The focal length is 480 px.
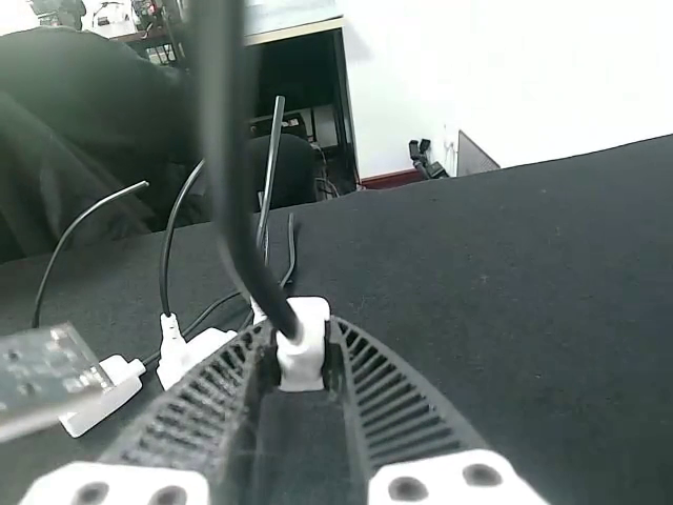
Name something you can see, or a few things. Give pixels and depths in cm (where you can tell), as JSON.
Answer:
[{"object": "white plug", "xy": [302, 342], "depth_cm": 11.9}, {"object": "socket", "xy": [200, 352]}]

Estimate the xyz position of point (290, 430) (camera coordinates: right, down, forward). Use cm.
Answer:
(-2.2, 10.2, 26.4)

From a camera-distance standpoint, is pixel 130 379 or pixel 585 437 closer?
pixel 585 437

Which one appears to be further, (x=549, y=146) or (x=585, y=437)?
(x=549, y=146)

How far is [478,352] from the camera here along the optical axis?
0.921 ft

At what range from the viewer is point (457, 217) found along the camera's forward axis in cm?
39.2

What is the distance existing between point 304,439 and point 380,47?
47.68 inches

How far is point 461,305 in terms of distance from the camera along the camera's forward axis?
1.023 ft

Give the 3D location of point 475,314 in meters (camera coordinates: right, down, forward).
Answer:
(0.092, 0.044, 0.304)

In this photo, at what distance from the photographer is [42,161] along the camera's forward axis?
1.573 ft

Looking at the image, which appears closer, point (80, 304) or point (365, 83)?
point (80, 304)

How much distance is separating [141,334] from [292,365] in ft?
0.86

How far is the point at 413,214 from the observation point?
0.41 metres

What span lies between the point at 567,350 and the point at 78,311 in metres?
0.35

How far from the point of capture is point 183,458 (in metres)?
0.08

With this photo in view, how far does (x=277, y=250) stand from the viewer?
15.69 inches

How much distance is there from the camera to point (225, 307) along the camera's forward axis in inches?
13.82

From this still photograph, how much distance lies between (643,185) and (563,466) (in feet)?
0.88
